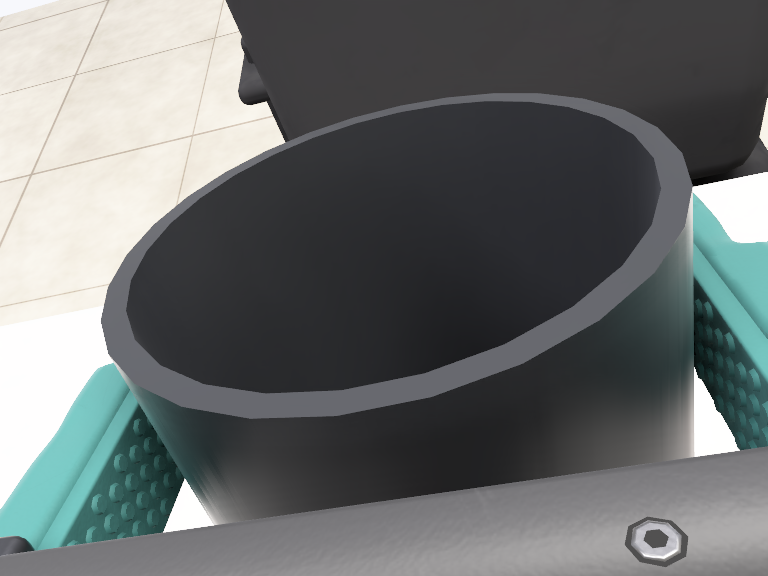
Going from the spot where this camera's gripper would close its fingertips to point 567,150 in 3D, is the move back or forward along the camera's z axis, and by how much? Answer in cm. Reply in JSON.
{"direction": "back", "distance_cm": 1.9}

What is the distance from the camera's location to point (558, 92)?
66.7 centimetres

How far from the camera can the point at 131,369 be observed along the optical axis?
0.304 ft

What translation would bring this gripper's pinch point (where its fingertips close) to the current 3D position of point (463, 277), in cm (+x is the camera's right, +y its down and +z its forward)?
(1.2, 0.0, 1.6)

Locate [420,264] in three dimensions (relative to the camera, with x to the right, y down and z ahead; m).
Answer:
(0.009, -0.006, 0.168)

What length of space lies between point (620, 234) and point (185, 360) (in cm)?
8.4

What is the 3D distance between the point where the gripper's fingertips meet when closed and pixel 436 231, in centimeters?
1.6

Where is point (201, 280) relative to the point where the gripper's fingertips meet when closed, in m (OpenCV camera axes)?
(-0.044, 0.001, -0.015)

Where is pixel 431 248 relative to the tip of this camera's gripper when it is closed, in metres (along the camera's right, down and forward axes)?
(0.004, -0.007, 0.014)

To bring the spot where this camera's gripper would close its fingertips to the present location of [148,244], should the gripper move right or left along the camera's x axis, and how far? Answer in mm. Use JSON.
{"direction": "left", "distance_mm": 51}

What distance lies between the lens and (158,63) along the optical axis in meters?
2.63

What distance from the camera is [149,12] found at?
9.624ft

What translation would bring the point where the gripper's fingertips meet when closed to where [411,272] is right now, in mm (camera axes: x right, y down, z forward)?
(-1, -1, 17)

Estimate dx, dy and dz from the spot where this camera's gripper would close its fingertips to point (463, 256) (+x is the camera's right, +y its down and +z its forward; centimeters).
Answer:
(1.1, -0.5, 1.3)

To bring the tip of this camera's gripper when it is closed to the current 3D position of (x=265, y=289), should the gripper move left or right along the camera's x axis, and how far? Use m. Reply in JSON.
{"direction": "left", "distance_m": 0.034}

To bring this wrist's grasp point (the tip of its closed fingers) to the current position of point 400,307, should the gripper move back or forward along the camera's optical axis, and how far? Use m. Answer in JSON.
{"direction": "forward", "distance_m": 0.022}

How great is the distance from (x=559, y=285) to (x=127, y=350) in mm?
96

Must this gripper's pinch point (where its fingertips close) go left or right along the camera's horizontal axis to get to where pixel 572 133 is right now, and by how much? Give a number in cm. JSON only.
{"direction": "right", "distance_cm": 2.8}

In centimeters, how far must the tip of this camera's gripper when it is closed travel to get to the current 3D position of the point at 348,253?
2.1

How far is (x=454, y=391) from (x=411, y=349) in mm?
108
